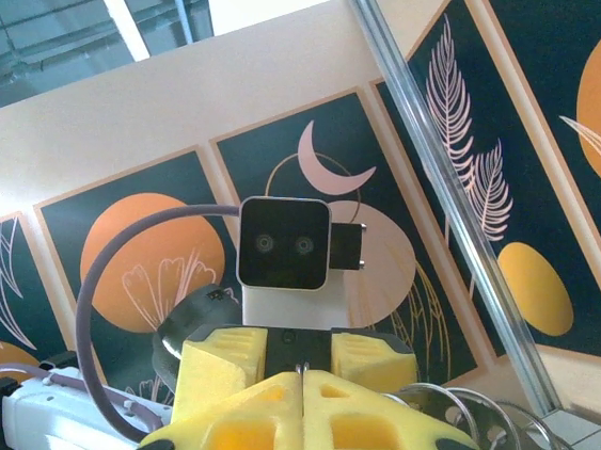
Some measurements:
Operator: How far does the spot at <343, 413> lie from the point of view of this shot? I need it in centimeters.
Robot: Roughly 7.0 centimeters from the viewpoint.
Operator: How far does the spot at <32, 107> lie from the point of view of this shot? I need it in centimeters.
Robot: Roughly 79.3 centimeters from the viewpoint.
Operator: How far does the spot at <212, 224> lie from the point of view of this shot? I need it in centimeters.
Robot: Roughly 81.0 centimeters from the viewpoint.
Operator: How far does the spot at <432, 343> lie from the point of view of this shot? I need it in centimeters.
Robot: Roughly 82.7 centimeters from the viewpoint.
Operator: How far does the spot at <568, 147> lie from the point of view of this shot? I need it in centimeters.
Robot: Roughly 57.1 centimeters from the viewpoint.
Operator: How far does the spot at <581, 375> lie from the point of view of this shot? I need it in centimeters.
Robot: Roughly 71.5 centimeters from the viewpoint.
